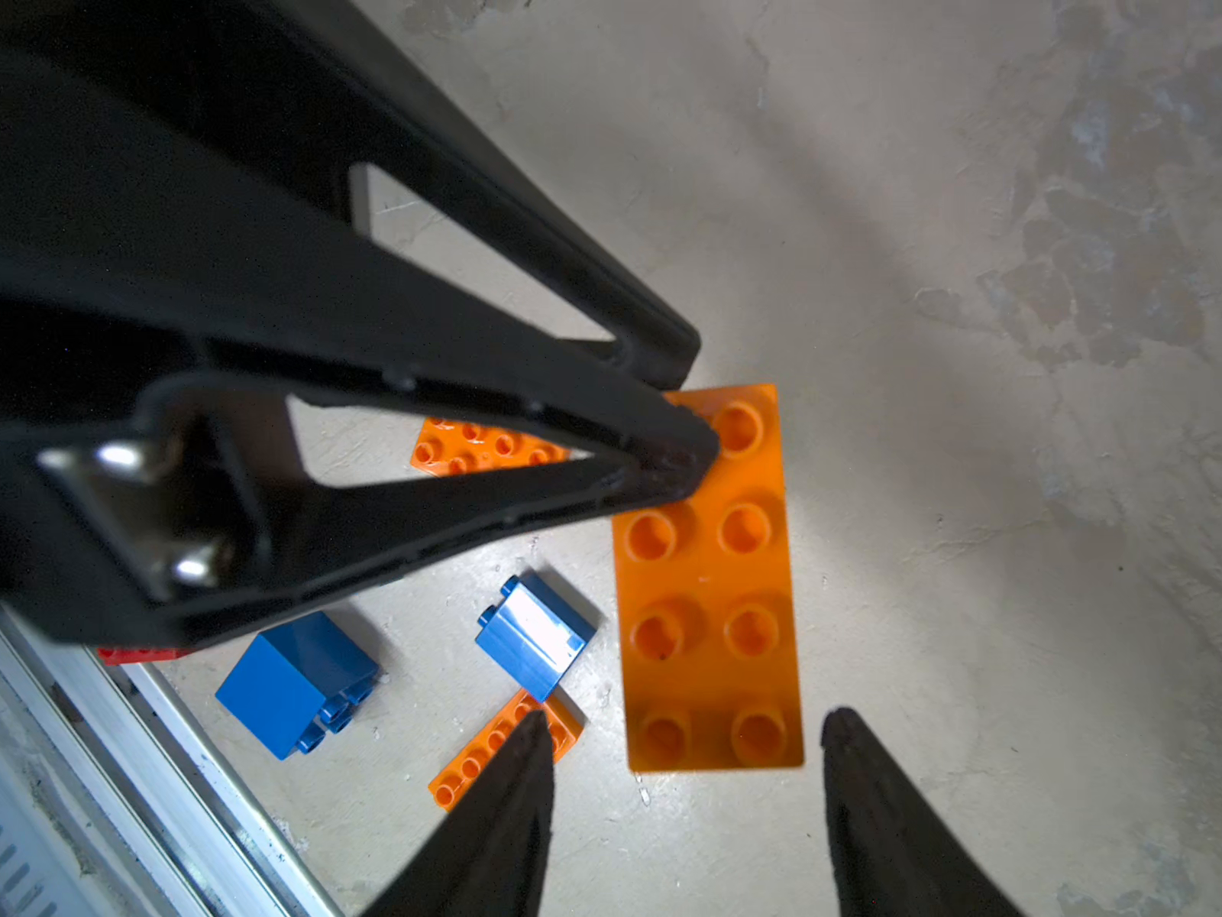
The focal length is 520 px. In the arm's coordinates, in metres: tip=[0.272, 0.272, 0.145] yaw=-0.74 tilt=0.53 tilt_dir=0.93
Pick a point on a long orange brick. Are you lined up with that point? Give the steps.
Long orange brick: pixel (709, 588)
Where the gripper would land: (694, 730)
Gap right in the image ~ 0.003 m
Gap up in the image ~ 0.025 m
Image right, in the arm's axes = (cos(yaw), sin(yaw)) = (cos(-0.74), sin(-0.74)) = (0.738, -0.674)
Image up, in the arm's axes = (-sin(yaw), cos(yaw)) = (0.674, 0.738)
Move = gap right * image right + gap up * image up = 0.003 * (0.738, -0.674) + 0.025 * (0.674, 0.738) = (0.019, 0.016) m
Target = tip + move = (0.272, 0.272) + (0.019, 0.016) = (0.291, 0.288) m
Length of the move = sqrt(0.019**2 + 0.016**2) = 0.025 m
Lined up (within 0.02 m)? 0.025 >= 0.02, so no
